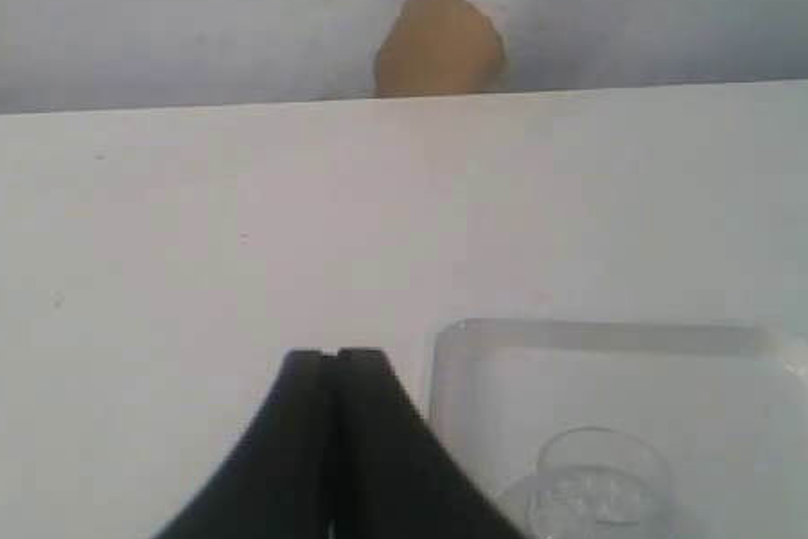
What vertical jog, in the gripper's own frame, puts the fingertips in line with the white tray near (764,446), in cm?
Down: 16cm
remaining gripper advance to the white tray, in cm?
20cm
The white tray: left or right of the hand?
Right
